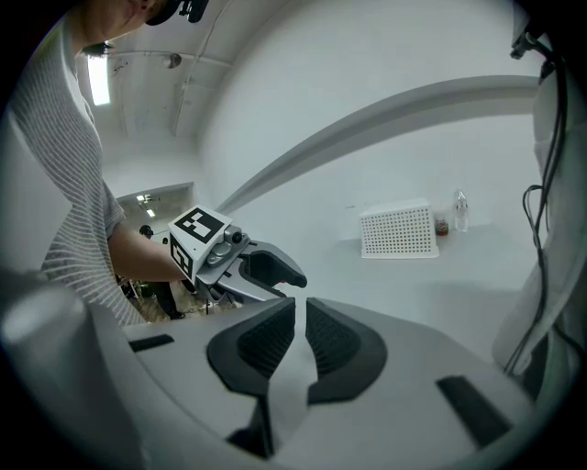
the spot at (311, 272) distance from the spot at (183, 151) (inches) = 122.6
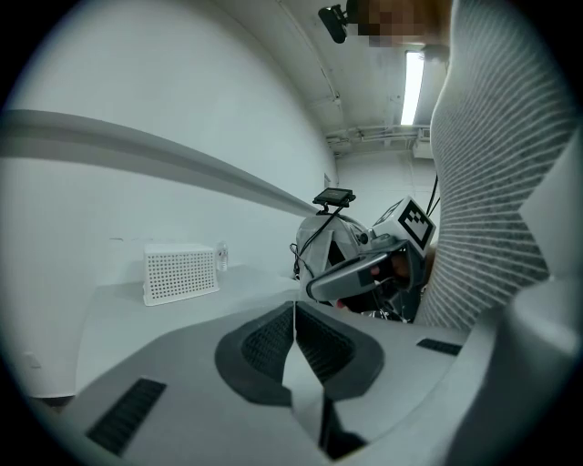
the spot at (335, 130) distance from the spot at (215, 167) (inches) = 104.9
